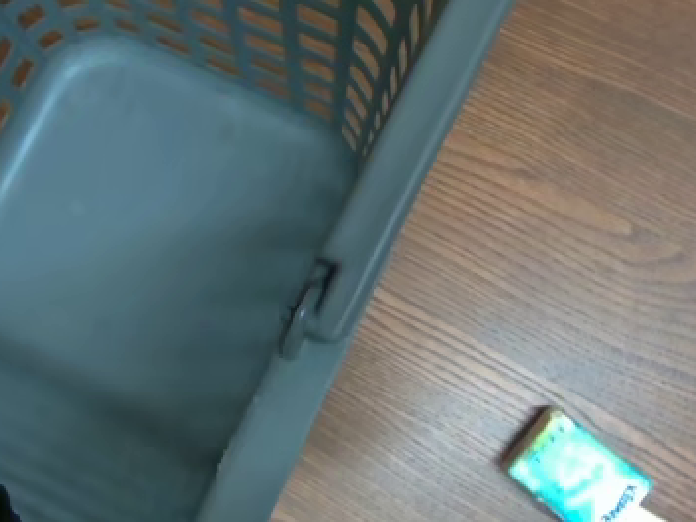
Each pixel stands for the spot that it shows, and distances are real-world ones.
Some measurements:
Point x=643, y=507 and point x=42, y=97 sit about 482 millimeters from each other.
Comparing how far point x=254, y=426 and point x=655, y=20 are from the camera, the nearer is point x=254, y=426.
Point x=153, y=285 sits 420 millimeters from the camera.
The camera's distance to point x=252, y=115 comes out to 439 millimeters.
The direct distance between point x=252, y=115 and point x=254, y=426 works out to 315 millimeters.
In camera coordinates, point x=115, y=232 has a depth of 426 millimeters.
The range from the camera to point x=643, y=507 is 410 millimeters.
